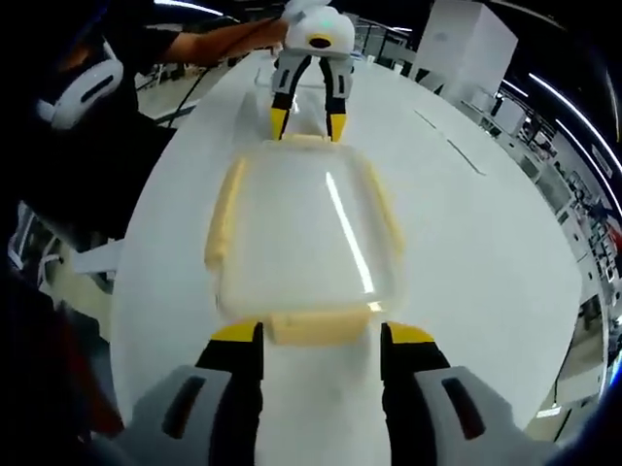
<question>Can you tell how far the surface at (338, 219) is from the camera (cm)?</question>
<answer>18.0</answer>
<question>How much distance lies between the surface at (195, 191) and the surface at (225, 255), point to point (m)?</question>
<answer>0.090</answer>
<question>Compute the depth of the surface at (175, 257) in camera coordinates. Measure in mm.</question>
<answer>138</answer>
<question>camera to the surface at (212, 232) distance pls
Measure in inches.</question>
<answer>6.1</answer>
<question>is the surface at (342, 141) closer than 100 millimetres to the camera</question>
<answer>No</answer>
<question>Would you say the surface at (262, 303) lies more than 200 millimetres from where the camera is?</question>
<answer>No</answer>
